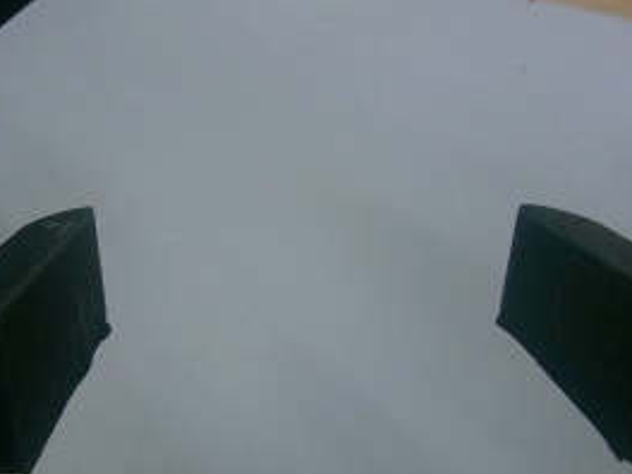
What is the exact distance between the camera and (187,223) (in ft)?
0.93

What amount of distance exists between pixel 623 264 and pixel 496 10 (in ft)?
0.93

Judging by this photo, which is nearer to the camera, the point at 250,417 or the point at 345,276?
the point at 250,417

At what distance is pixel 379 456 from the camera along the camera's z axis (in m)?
0.20

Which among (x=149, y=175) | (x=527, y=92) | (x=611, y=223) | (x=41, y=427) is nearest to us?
(x=41, y=427)

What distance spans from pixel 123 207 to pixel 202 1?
194 millimetres

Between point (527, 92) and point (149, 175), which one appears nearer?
point (527, 92)

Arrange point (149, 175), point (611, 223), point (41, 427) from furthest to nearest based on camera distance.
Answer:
1. point (149, 175)
2. point (611, 223)
3. point (41, 427)

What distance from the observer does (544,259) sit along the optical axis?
0.09 m

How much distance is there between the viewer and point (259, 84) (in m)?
0.33

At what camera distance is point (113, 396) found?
0.24 meters

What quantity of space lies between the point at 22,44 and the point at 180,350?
348mm

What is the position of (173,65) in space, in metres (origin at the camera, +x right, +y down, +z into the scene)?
(-0.102, -0.122, 0.365)

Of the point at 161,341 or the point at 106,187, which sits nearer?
the point at 161,341

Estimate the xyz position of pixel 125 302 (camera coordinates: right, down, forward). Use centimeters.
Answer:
(-10.0, 3.4, 26.4)

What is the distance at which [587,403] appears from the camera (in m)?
0.09

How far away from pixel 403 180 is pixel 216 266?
0.10 m

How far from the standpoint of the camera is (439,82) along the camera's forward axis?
0.30m

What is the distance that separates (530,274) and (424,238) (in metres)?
0.15

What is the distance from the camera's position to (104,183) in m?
0.32

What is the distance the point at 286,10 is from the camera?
0.37 meters

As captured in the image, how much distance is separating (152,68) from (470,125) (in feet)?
0.74

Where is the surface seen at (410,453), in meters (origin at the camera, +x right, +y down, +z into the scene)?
(0.035, 0.082, 0.199)
